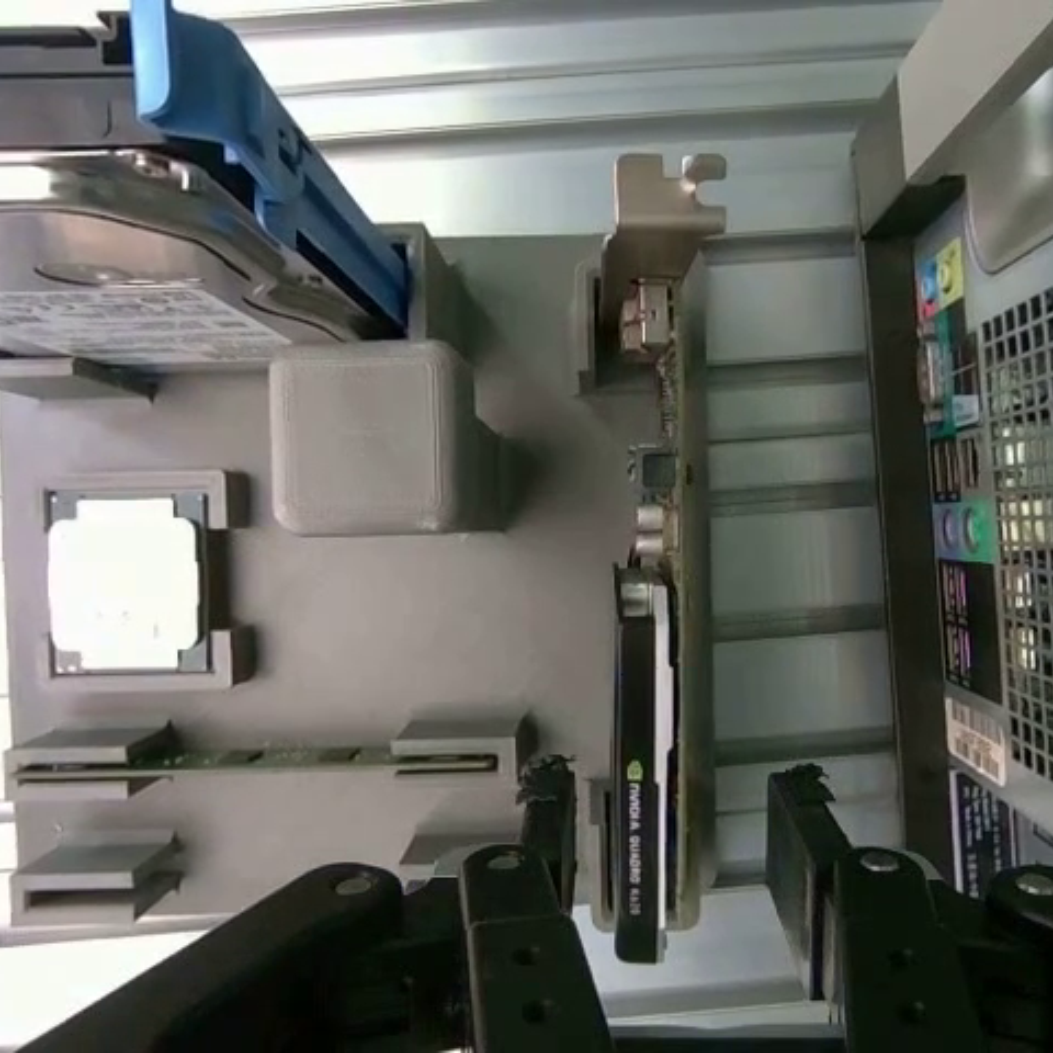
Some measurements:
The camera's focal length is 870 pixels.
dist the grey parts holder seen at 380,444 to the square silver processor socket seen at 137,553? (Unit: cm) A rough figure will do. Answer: 16 cm
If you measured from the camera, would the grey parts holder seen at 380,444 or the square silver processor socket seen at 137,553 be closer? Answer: The grey parts holder
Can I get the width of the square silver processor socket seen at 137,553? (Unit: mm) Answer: 49 mm
